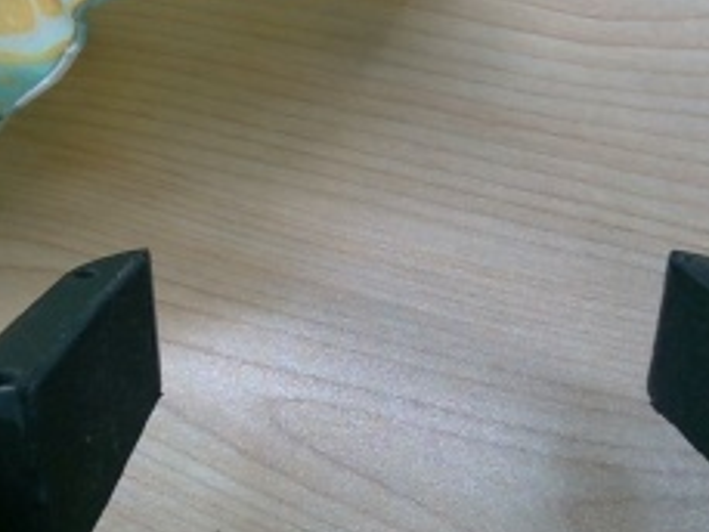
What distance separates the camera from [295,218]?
15.0 cm

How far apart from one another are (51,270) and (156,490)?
2.22 inches

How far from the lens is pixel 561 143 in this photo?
152mm

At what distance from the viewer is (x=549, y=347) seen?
0.13 metres

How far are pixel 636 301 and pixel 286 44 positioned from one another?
0.344ft

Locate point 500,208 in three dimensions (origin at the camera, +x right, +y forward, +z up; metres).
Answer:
(0.031, 0.146, 0.013)

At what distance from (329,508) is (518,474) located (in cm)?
3.5

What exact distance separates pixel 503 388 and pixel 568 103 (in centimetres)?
7.0

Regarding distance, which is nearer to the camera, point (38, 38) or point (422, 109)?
point (38, 38)

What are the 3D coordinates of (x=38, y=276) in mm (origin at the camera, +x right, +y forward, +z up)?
(-71, 150, -2)

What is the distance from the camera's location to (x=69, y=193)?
0.16m

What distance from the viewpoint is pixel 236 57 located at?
0.564 feet

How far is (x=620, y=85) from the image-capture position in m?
0.16

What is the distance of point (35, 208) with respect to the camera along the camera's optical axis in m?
0.16

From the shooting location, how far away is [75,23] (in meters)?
0.13

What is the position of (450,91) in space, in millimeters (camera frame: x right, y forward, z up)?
(23, 161, 42)

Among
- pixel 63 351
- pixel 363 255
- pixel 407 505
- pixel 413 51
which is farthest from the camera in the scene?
pixel 413 51

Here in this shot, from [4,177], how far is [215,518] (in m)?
0.10

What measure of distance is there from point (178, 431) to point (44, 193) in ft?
0.23

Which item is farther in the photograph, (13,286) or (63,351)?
(13,286)

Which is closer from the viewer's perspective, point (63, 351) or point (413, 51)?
point (63, 351)

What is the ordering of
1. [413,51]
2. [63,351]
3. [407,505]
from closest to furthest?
[63,351], [407,505], [413,51]

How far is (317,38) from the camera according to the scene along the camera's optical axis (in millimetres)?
172
